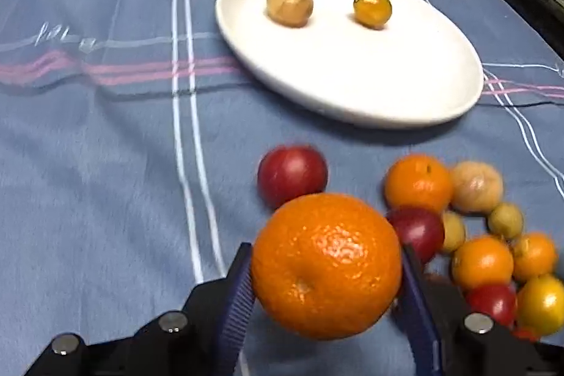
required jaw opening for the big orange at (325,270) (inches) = 1.7
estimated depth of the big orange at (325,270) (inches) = 3.9
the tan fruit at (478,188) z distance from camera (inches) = 9.4
